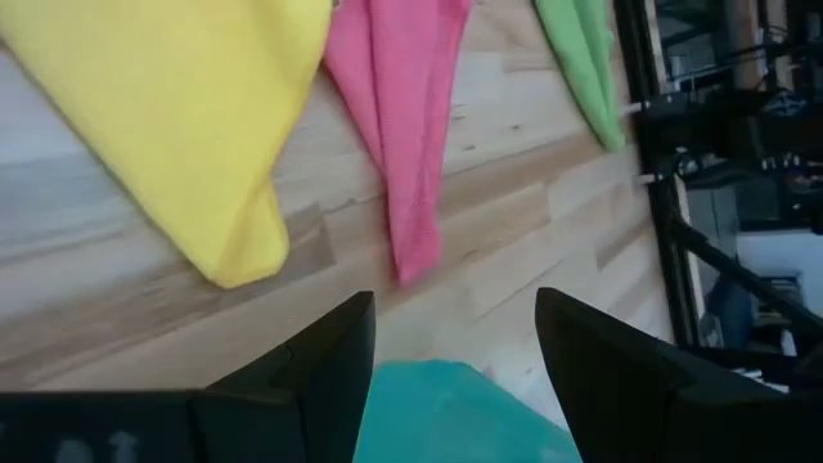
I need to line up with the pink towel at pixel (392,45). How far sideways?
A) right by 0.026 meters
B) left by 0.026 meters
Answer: B
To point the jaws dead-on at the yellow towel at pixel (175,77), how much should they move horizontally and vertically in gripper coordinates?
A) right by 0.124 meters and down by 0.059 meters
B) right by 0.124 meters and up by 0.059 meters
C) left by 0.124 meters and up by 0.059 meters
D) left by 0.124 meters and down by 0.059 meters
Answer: C
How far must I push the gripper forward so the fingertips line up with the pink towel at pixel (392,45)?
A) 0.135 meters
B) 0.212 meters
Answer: B
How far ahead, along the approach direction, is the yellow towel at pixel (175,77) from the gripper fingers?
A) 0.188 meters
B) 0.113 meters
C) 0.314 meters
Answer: B
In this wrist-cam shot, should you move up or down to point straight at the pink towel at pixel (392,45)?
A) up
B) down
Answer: A
